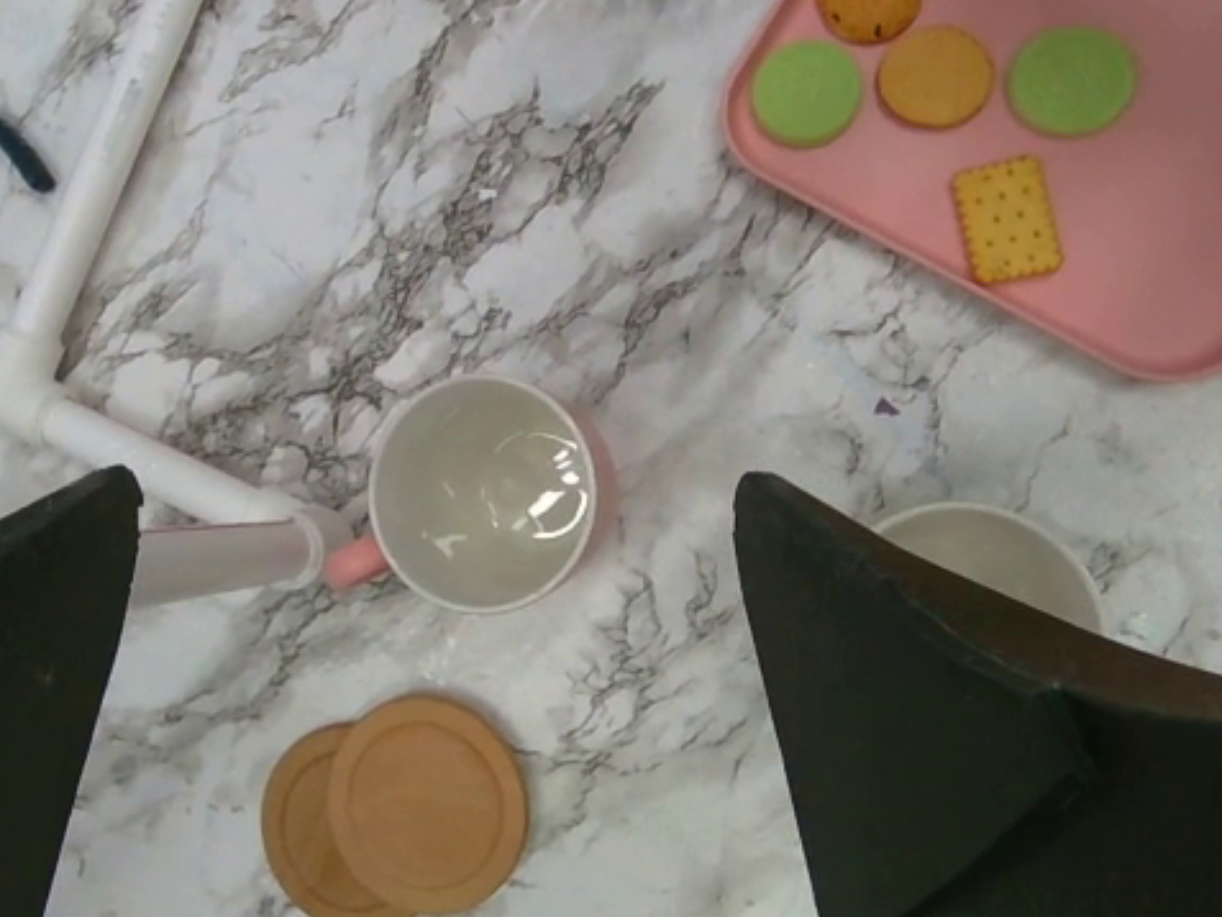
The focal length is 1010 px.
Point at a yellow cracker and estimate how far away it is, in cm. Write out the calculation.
Position in the image: (1010, 231)
Edge pixels: (992, 163), (1021, 278)
Apparent span = sqrt((1021 - 992)^2 + (278 - 163)^2) = 119 px
Physical span: about 4.7 cm
Depth = focal length * physical span / apparent span = 1010 * 4.7 / 119 = 39.9 cm
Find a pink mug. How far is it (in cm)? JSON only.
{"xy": [490, 480], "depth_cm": 43.7}
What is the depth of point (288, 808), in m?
0.455
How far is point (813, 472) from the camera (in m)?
0.413
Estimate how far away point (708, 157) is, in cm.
43.9
